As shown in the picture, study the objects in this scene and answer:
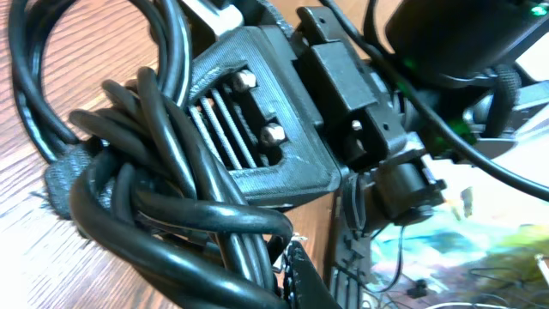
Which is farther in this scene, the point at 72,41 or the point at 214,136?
the point at 72,41

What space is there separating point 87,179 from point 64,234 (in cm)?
23.2

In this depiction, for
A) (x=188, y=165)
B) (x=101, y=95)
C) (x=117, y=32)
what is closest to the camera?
(x=188, y=165)

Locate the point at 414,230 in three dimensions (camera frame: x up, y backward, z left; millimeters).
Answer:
(-354, -1304, -655)

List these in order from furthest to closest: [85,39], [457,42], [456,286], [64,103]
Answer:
[456,286]
[85,39]
[64,103]
[457,42]

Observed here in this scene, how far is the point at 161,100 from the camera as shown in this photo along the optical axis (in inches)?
3.02

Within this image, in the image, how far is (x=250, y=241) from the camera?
0.070 m

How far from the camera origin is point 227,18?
12.6 cm

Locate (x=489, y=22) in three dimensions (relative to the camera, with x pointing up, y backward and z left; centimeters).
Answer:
(5.5, -11.5, -9.0)

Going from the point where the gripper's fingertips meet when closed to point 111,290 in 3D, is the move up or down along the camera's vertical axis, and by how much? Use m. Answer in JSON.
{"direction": "down", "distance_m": 0.084}

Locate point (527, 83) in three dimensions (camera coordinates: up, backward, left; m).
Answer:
(0.050, -0.192, -0.175)

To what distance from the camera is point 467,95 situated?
0.162 metres

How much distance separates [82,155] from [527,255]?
1.627 metres

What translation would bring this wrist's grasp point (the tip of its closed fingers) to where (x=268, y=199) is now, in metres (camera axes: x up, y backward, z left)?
(0.021, 0.013, 0.001)

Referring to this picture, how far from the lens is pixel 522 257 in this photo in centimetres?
118.8

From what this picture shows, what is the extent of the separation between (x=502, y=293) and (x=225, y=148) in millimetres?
1692

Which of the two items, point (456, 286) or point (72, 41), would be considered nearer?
point (72, 41)

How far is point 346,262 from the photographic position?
39.5 cm

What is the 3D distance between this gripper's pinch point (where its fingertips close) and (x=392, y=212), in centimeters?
30.9

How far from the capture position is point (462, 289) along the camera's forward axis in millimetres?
1416

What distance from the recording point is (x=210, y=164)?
0.226ft

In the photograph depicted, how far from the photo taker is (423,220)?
1.180ft

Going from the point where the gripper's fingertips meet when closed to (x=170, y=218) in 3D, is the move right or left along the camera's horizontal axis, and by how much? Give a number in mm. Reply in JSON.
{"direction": "left", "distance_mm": 24}

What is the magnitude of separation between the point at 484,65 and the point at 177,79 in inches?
5.56

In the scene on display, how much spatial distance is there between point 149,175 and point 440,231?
1.460m

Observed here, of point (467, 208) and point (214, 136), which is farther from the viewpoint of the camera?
point (467, 208)

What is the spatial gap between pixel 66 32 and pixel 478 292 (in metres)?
1.836
